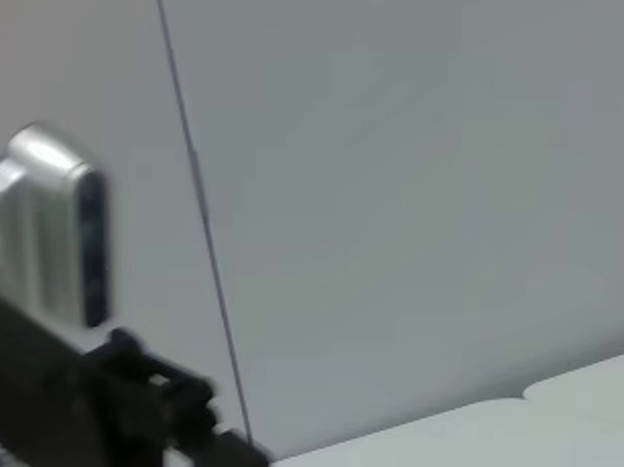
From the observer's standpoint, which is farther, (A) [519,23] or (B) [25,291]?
(A) [519,23]

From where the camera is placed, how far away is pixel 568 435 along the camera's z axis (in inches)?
33.05

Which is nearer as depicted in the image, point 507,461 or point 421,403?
point 507,461

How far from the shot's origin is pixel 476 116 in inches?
38.41

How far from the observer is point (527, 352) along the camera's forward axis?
101.3 centimetres

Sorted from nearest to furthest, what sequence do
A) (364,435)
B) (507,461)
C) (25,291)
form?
(25,291) < (507,461) < (364,435)

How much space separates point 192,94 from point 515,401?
1.121 feet

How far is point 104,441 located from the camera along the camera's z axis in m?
0.466

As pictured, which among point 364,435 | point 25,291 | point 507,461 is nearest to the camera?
point 25,291

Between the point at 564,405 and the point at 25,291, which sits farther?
the point at 564,405

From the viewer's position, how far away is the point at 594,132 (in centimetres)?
102.0

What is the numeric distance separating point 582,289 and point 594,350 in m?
0.055

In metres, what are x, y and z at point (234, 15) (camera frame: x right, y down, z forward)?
(-0.055, -0.155, 0.893)

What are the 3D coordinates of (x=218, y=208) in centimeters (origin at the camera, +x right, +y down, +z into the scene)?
(-6.8, -1.8, 89.8)

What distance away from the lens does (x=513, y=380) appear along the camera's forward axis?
100.9 centimetres

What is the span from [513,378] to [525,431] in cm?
14.6

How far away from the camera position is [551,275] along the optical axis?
3.334ft

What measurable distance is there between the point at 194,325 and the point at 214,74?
18.2cm

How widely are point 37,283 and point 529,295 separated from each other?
1.746ft

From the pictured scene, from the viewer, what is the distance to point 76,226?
55.3 cm

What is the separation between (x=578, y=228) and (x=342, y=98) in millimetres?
240

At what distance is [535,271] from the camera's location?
3.312 ft

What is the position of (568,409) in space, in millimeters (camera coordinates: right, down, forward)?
(190, 130, 903)
